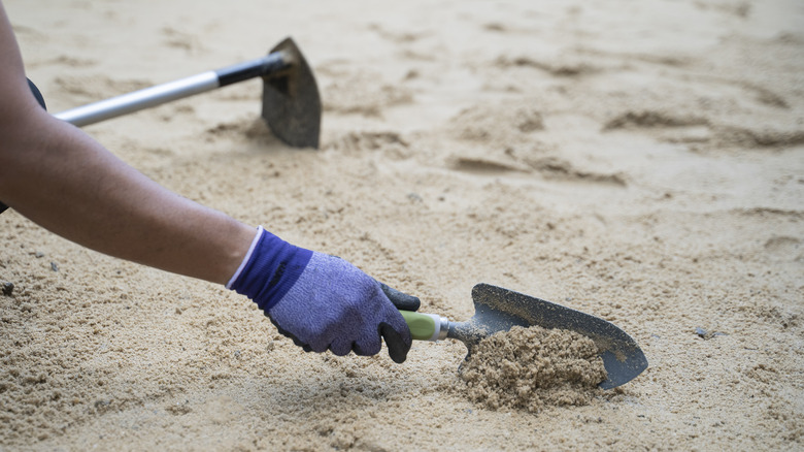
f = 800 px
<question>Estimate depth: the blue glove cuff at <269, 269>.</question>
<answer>27.6 in</answer>
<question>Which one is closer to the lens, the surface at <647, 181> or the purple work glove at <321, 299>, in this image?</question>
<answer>the purple work glove at <321, 299></answer>
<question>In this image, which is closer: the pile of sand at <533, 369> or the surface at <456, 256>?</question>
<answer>the pile of sand at <533, 369></answer>
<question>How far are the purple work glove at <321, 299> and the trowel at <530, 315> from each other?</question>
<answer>8.2 in</answer>
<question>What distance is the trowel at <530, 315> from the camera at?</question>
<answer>30.6 in</answer>
